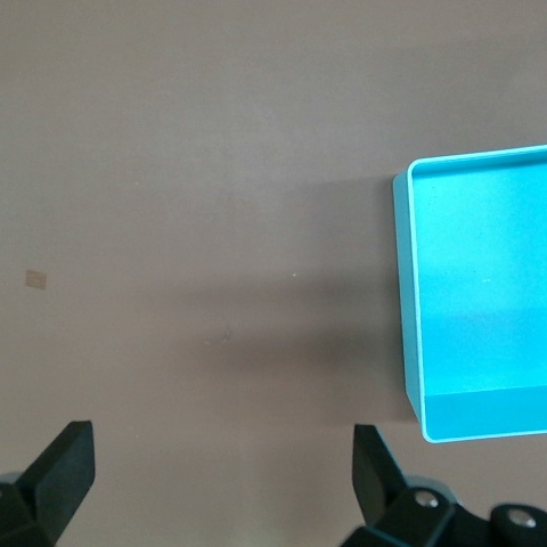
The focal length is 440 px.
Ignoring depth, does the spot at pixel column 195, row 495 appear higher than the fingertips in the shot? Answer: No.
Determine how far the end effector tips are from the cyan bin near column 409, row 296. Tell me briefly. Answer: The distance separating the cyan bin near column 409, row 296 from the fingertips is 0.400 m.
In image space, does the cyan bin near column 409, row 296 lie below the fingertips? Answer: No.
